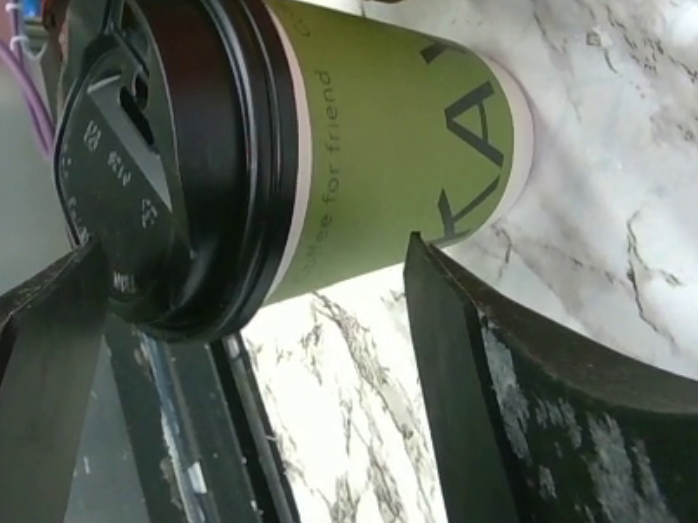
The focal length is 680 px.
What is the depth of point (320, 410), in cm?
28.8
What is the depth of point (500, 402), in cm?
8.4
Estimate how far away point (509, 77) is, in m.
0.204
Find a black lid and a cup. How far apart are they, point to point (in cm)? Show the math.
Black lid: pixel (176, 160), depth ≈ 12.6 cm
Cup: pixel (261, 143), depth ≈ 12.8 cm
Difference in the image plane ≈ 1.6 cm
Depth difference = 12.8 − 12.6 = 0.2 cm
Distance = √(difference in the image plane² + depth difference²) = √(1.6² + 0.2²) = 1.6 cm
